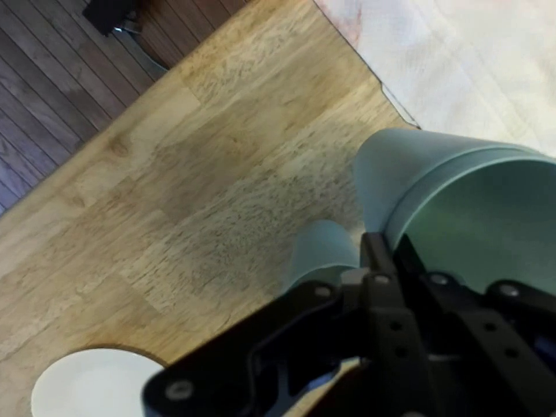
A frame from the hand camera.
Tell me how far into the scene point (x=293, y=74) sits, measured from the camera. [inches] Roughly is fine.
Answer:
15 in
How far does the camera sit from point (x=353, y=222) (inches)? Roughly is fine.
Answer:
17 in
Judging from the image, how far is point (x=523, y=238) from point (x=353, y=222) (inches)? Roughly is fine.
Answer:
9 in
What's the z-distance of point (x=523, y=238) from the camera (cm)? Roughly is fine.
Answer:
19 cm
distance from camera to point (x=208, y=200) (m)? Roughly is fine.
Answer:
0.42 m
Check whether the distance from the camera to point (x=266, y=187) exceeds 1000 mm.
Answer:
Nope
